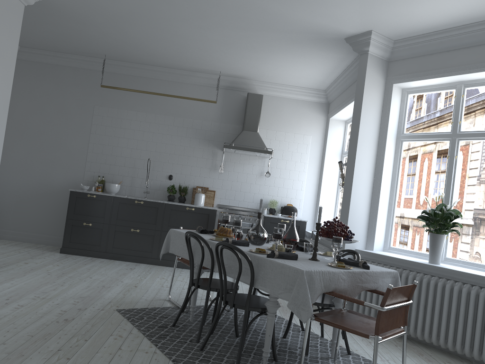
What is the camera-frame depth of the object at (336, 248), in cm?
329.0
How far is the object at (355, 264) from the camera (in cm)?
333.7
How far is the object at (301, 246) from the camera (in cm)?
398.6
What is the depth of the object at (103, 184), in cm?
733.2
